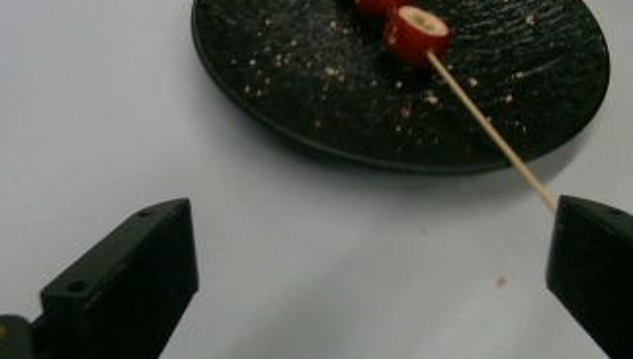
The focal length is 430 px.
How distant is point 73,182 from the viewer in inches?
6.97

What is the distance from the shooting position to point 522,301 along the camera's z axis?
0.154 metres

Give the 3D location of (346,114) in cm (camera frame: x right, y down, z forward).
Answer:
(1.3, -2.9, 18.6)

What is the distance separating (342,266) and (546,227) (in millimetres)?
88

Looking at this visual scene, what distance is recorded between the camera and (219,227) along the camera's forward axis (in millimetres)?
167

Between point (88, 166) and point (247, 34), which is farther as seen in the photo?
point (247, 34)

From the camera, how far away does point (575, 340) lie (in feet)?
0.481

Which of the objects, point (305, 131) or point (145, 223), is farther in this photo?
point (305, 131)

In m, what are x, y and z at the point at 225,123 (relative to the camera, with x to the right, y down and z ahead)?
(-0.042, -0.026, 0.199)

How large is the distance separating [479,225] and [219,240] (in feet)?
0.345

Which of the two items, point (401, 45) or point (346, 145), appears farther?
point (401, 45)

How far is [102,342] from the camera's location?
0.062 m

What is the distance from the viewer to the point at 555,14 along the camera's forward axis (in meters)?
0.232

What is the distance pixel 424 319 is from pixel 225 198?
0.298 feet

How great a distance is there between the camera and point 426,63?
0.207 meters

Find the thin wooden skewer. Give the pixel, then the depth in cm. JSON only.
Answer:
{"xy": [491, 133], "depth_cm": 17.4}

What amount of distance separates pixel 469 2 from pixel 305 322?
0.206 m

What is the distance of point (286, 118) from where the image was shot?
0.173 meters
